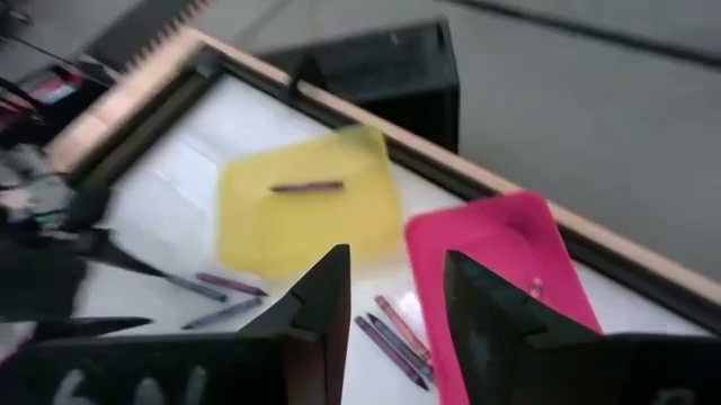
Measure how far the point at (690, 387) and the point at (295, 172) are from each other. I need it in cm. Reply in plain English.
Roughly 43.7 centimetres in a straight line.
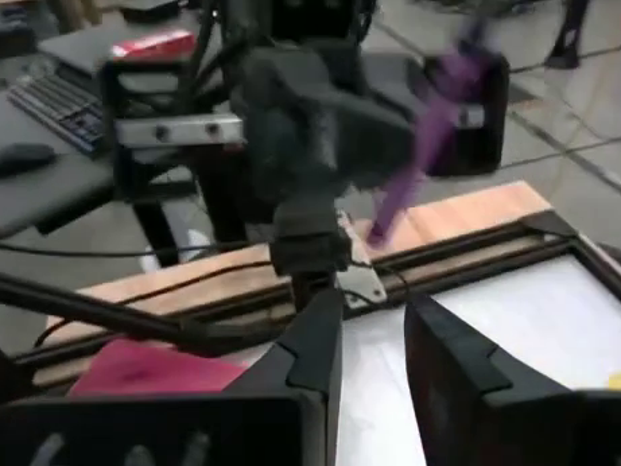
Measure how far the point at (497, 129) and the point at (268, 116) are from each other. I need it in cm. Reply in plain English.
Roughly 14.7 centimetres in a straight line.
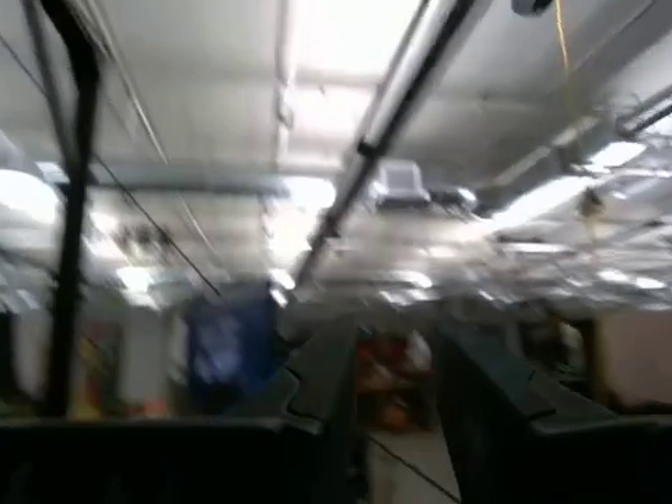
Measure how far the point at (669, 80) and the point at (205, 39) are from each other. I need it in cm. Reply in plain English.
Roughly 208.5 centimetres in a straight line.
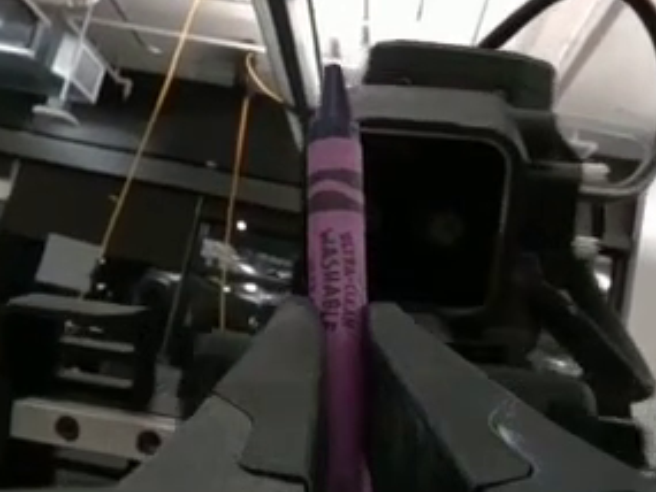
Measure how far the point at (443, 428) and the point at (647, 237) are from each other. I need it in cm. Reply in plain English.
Roughly 481.0 centimetres in a straight line.
